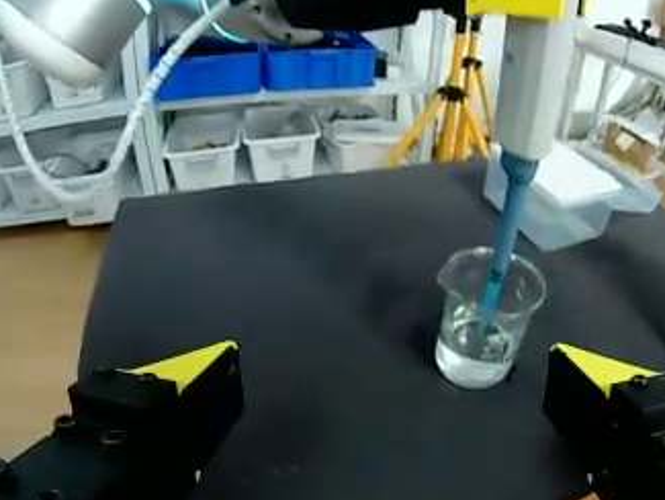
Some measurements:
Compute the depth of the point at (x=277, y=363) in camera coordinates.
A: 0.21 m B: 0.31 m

B

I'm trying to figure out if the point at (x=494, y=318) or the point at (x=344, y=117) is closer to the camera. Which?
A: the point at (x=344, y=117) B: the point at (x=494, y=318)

B

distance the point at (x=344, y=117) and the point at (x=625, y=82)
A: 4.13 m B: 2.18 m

B

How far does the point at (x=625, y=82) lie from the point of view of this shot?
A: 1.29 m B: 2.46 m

B

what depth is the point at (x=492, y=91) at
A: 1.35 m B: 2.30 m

B

